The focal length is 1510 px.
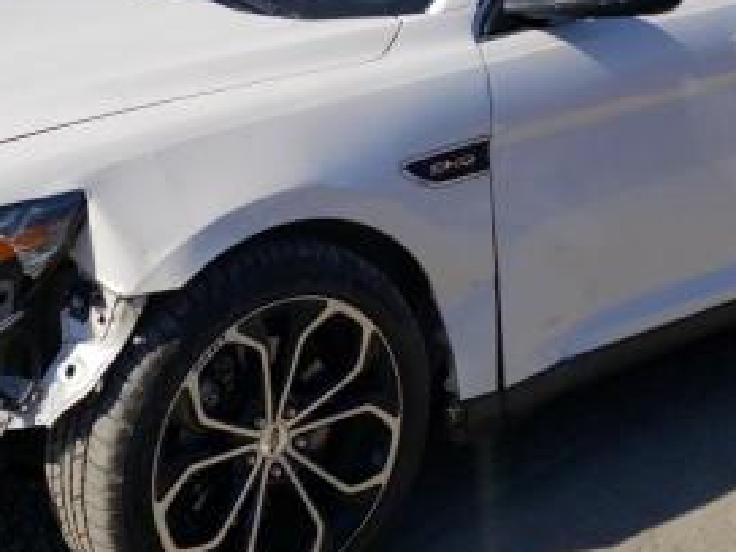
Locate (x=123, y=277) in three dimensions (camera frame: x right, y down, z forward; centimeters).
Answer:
(-44, 0, 271)

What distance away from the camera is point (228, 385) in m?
3.01

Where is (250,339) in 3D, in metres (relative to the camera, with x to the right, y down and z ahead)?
(-0.23, 0.12, 2.95)

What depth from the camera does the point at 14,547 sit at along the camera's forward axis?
347 centimetres

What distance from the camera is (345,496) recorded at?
324 centimetres

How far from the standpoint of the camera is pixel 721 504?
3.78 m

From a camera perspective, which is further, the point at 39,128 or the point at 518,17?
the point at 518,17

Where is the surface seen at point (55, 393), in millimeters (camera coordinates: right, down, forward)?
(-571, 214, 2755)

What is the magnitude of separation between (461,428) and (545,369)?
10.3 inches

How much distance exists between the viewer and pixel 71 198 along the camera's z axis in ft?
8.85

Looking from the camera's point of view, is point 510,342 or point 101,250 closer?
point 101,250

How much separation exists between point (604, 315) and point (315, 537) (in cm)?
93

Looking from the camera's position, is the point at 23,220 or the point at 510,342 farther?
the point at 510,342

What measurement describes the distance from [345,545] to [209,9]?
1.24m

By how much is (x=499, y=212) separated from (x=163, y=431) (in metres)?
0.91

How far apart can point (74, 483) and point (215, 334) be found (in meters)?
0.38

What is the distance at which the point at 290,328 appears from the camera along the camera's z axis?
9.89 ft

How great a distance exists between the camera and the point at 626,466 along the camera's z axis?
13.0 feet

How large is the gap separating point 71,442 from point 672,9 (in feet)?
5.52

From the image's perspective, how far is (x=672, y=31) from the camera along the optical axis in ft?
12.0

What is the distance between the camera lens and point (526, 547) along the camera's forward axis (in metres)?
3.55
